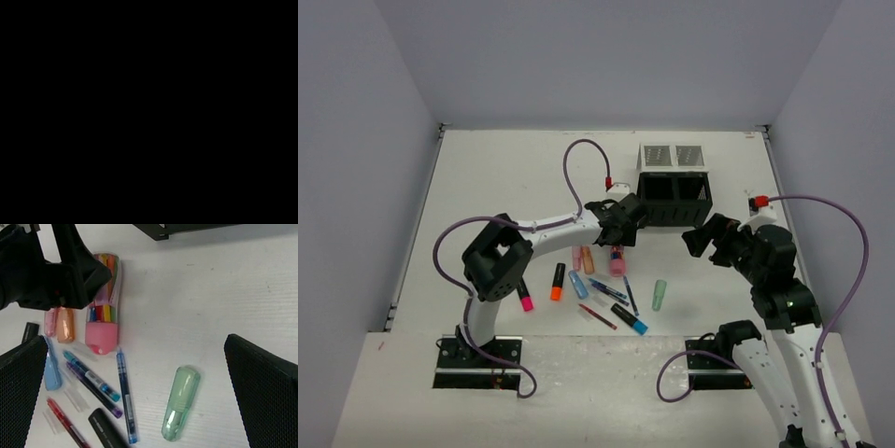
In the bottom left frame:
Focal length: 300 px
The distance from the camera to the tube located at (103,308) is 39.3 centimeters.
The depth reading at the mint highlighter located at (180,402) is 34.1 centimeters.
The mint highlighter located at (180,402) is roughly 2.6 centimeters across.
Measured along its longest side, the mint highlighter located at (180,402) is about 8.7 centimeters.
